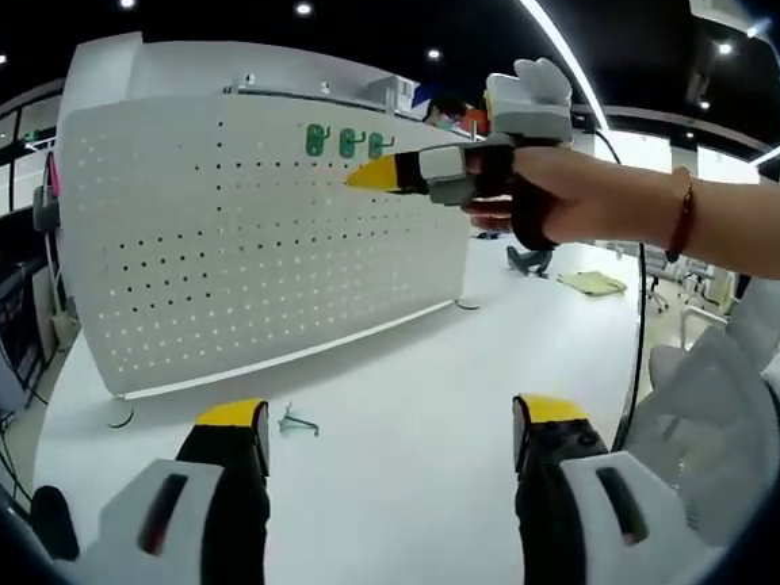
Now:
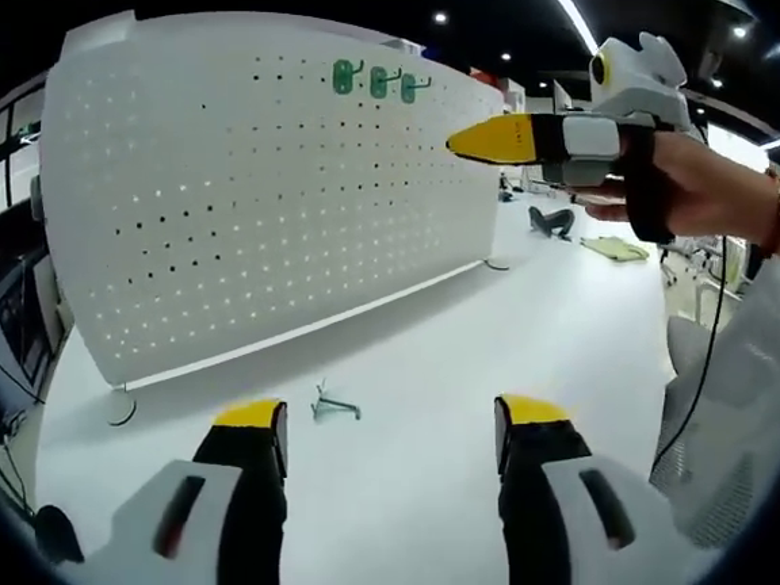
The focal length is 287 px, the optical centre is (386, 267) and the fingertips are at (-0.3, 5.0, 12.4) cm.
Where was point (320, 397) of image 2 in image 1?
[286, 415]
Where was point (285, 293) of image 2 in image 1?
[264, 327]
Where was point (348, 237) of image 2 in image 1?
[320, 281]
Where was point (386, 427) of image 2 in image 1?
[356, 445]
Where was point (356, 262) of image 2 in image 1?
[327, 303]
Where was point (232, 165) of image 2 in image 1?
[220, 218]
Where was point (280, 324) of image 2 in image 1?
[260, 353]
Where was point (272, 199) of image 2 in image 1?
[254, 248]
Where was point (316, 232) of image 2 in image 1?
[291, 276]
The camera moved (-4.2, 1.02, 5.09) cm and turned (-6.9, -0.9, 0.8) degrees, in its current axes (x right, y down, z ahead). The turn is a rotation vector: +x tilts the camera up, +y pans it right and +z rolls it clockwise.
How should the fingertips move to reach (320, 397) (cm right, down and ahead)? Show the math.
Match in image 1: (286, 415)
Lens distortion: too large to triangulate
Depth ≈ 25.3 cm
Right of the camera ≈ -6.4 cm
Down from the camera ≈ 12.5 cm
Offset = (right, down, depth) - fingertips = (-6.4, 12.5, 25.3) - (-0.3, 5.0, 12.4) = (-6.1, 7.5, 12.9) cm
Between the fingers? no
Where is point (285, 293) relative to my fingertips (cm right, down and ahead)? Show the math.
Match in image 1: (264, 327)
Lens distortion: too large to triangulate
Depth ≈ 32.5 cm
Right of the camera ≈ -12.0 cm
Down from the camera ≈ 3.0 cm
Offset = (right, down, depth) - fingertips = (-12.0, 3.0, 32.5) - (-0.3, 5.0, 12.4) = (-11.7, -2.0, 20.1) cm
Between the fingers? no
